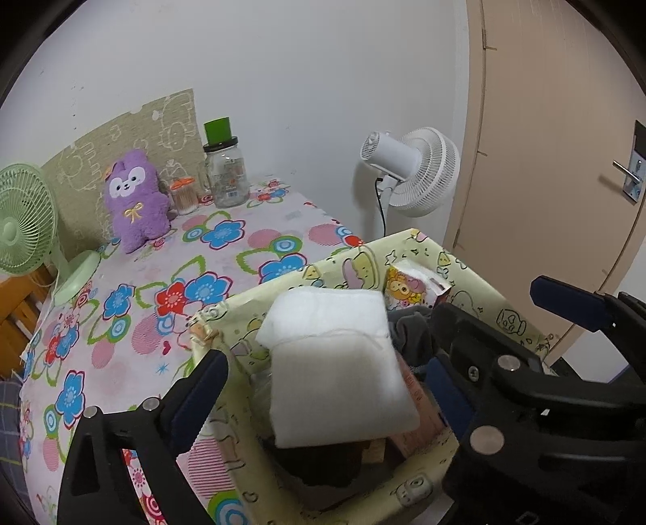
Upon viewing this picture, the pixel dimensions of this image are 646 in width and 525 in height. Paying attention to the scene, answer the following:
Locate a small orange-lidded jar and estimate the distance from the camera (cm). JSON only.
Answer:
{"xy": [184, 196], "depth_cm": 45.8}

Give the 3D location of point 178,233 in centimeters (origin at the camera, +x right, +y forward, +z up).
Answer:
(-29.1, 42.2, 9.6)

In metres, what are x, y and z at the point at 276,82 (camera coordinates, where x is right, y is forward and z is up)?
(-0.124, 0.465, 0.499)

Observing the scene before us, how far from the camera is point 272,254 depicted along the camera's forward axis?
13.77 inches

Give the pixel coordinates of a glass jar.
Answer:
(226, 174)

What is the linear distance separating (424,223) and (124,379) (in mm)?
1251

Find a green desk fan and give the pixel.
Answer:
(24, 225)

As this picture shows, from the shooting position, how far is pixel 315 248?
0.355m

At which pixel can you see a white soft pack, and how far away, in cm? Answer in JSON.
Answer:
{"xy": [335, 363], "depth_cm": 11.9}

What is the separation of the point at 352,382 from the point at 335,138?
0.721 metres

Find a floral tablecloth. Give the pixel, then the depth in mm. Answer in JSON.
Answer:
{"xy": [161, 283], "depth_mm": 321}

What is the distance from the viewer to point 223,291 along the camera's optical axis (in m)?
0.302

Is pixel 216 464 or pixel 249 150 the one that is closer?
pixel 216 464

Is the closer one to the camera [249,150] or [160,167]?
[160,167]

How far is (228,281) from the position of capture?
315 millimetres

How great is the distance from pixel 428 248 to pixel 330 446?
0.164 m

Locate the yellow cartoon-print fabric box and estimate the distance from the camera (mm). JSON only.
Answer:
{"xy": [484, 298], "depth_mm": 155}

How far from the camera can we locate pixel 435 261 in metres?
0.190

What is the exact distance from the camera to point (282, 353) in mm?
124

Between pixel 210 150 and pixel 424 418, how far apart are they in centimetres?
51.8

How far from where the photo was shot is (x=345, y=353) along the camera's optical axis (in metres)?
0.122

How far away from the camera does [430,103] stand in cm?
71.3

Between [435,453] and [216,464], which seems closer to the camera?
[435,453]
